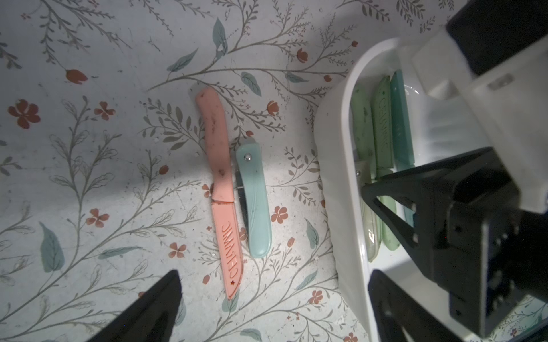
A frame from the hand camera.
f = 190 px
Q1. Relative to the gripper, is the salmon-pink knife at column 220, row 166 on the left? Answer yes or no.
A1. Yes

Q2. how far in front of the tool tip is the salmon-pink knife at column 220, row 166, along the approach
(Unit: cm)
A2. 7.9 centimeters

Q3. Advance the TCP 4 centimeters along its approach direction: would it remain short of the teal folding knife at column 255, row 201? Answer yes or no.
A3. Yes

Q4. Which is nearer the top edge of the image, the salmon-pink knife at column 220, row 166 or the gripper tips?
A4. The salmon-pink knife at column 220, row 166

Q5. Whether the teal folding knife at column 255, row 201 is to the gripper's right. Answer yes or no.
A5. No

